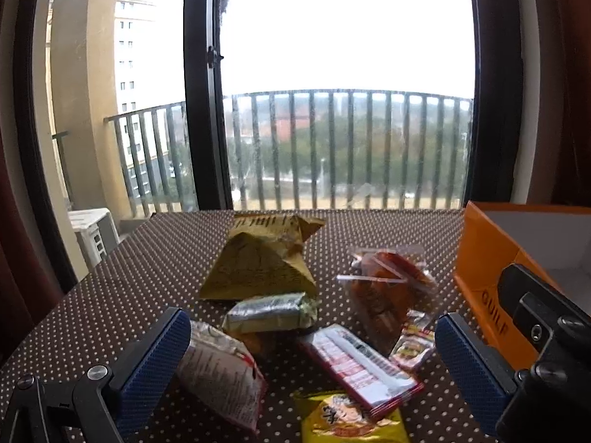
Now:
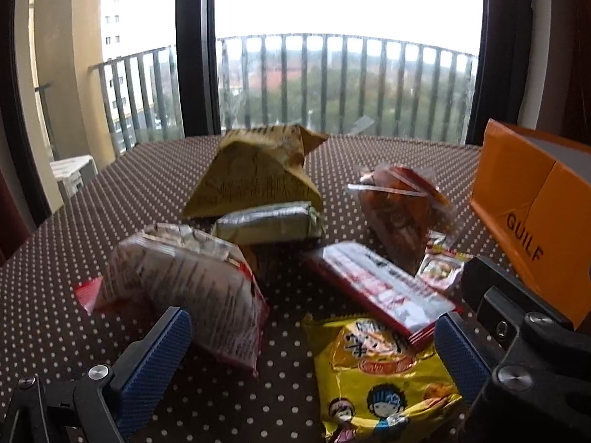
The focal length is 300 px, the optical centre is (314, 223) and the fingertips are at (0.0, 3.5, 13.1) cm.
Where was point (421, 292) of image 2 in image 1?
[389, 372]
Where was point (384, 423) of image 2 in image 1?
out of view
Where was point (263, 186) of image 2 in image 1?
[266, 275]
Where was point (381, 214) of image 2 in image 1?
[364, 302]
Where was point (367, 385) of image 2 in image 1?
out of view
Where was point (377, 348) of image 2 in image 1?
[345, 417]
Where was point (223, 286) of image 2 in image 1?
[232, 372]
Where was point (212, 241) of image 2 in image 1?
[223, 337]
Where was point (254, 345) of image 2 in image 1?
[255, 413]
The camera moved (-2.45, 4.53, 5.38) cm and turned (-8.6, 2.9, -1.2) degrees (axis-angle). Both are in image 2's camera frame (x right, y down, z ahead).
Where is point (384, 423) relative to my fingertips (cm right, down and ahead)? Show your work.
Match in image 1: out of view, so can't triangulate
Depth ≈ 11.5 cm
Right of the camera ≈ 3.3 cm
Down from the camera ≈ 9.4 cm
Offset = (right, down, depth) - fingertips = (3.3, 9.4, 11.5) - (0.0, 3.5, 13.1) = (3.3, 5.9, -1.6) cm
Between the fingers? no
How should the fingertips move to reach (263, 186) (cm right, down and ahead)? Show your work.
Match in image 1: (266, 275)
Lens distortion: small
Corrected for the turn = (266, 275) rotated by (8.6, -2.9, 1.2) degrees = (250, 229)
Disparity in y = 229 - 186 = 43 px
Pixels from centre = 229 - 223 = 6 px
Depth = (focal length · move down - pixels from centre · move ahead) / disparity = (300 · 4.53 - 6 · 5.38) / 43 = (1359 - 32.28) / 43 = 1326.72 / 43 = 30.9 cm
Right of the camera = (x - centre x) · depth / focal length = (263 - 314) · 30.9 / 300 = -5.3 cm
Down from the camera = (y - centre y) · depth / focal length = (186 - 223) · 30.9 / 300 = -3.8 cm
Offset = (right, down, depth) - fingertips = (-5.3, -3.8, 30.9) - (0.0, 3.5, 13.1) = (-5.3, -7.3, 17.8) cm
Between the fingers? no
